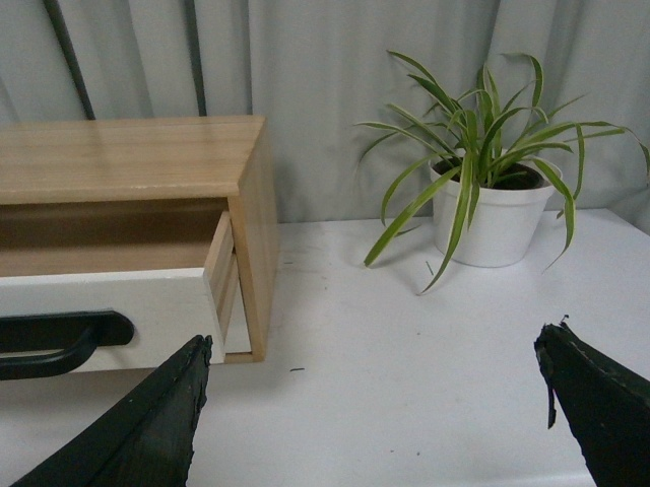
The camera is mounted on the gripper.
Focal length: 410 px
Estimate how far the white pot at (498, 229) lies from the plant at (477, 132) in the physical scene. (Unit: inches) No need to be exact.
6 in
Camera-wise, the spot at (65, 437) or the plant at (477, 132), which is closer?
The spot at (65, 437)
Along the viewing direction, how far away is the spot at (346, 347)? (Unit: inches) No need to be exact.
18 in
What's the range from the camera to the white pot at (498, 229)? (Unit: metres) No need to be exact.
0.53 m
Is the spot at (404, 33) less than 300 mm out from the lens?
No
